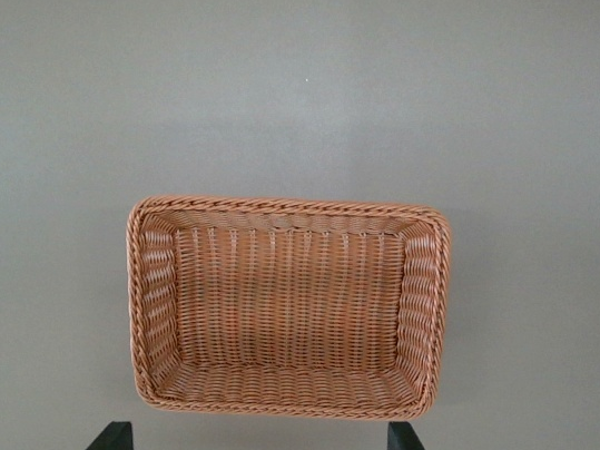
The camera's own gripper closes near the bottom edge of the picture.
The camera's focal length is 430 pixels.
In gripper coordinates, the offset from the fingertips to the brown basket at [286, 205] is 0.8 centimeters to the right, 10.2 centimeters up and 29.8 centimeters forward.
